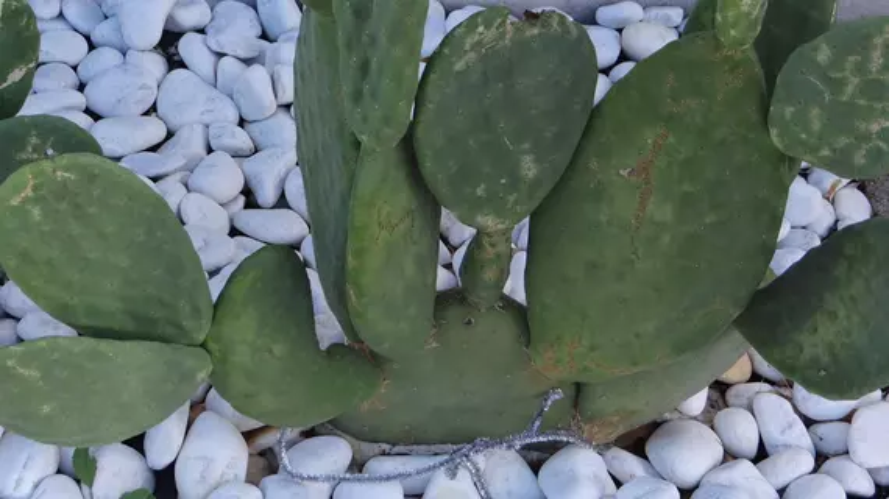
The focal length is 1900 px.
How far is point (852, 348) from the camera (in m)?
1.389
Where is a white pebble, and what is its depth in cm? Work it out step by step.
Position in the image: (192, 102)
Edge pixels: (159, 92), (237, 114)
Apparent span = √((237 − 159)² + (114 − 92)²) = 81 px
Physical span ≈ 8.2 cm
Depth = focal length × physical span / apparent span = 1900 × 8.2 / 81 = 192.3 cm
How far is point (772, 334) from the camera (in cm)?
143.6
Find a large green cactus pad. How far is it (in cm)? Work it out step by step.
Position in the image: (657, 217)
Edge pixels: (576, 379), (738, 52)
Apparent span = √((738 − 576)² + (379 − 52)²) = 365 px
Physical span ≈ 26.8 cm
Depth = focal length × physical span / apparent span = 1900 × 26.8 / 365 = 139.5 cm
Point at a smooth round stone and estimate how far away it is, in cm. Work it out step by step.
Position in the image: (404, 465)
Edge pixels: (365, 463), (431, 473)
Apparent span = √((431 − 365)² + (473 − 463)²) = 67 px
Physical span ≈ 5.4 cm
Depth = focal length × physical span / apparent span = 1900 × 5.4 / 67 = 153.1 cm
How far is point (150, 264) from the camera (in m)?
1.368
